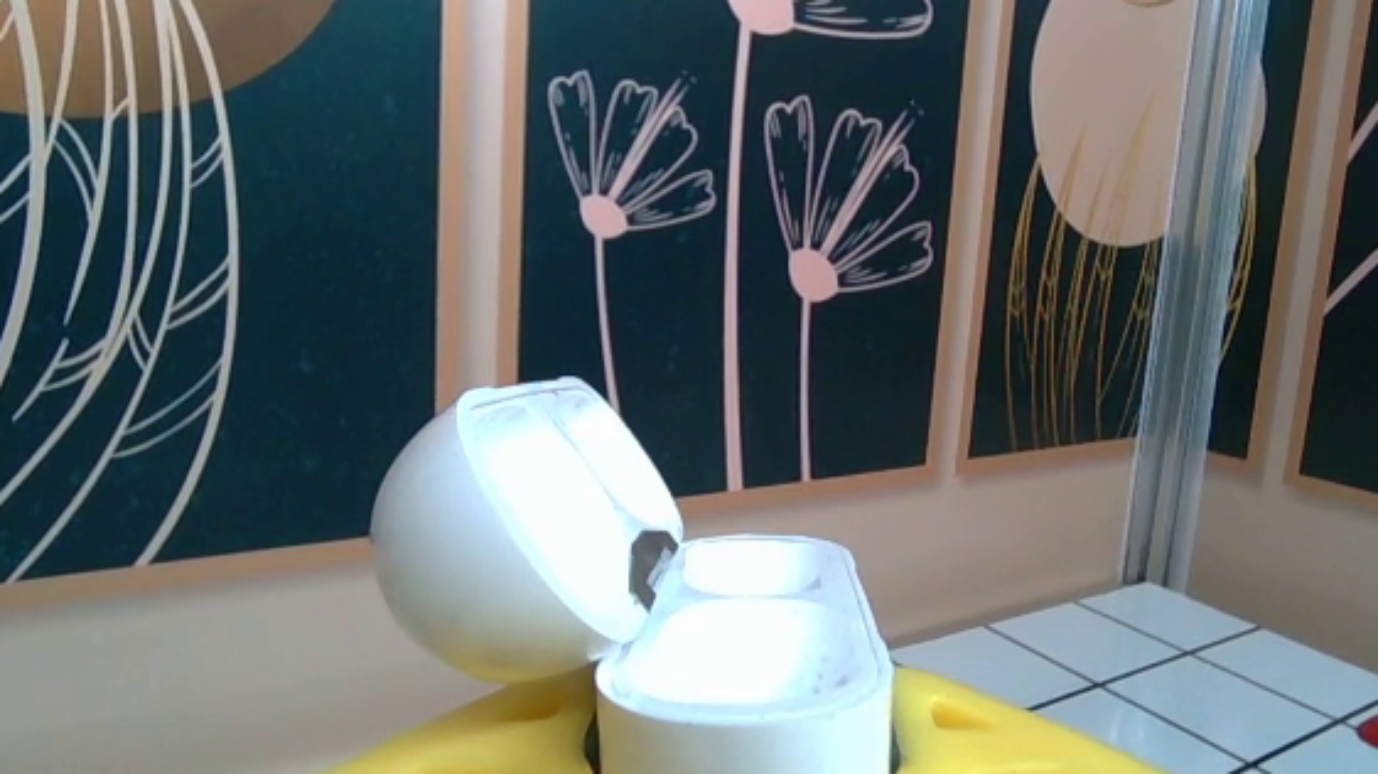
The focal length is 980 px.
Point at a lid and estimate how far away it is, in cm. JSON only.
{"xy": [524, 527], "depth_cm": 7.3}
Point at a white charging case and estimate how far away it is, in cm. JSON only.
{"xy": [745, 691], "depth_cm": 6.7}
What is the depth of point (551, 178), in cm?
50.7
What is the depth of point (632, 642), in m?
0.07
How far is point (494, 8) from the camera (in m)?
0.48
